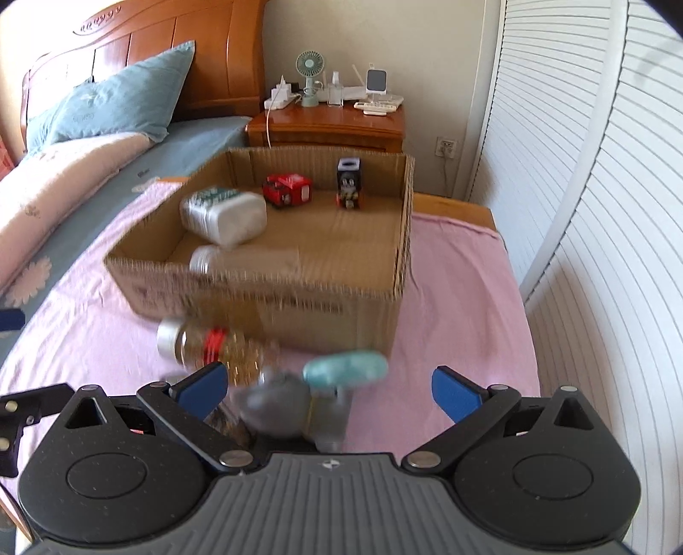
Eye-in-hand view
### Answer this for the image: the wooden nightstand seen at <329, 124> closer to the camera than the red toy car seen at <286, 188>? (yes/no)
no

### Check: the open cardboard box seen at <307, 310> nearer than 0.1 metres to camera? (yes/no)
no

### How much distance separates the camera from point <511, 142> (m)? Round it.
It's roughly 0.76 metres from the lens.

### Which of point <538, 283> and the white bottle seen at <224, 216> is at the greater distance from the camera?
The farther one is point <538, 283>.

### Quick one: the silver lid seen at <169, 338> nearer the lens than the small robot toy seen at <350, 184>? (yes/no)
yes

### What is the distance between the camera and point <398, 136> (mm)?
About 794 millimetres.

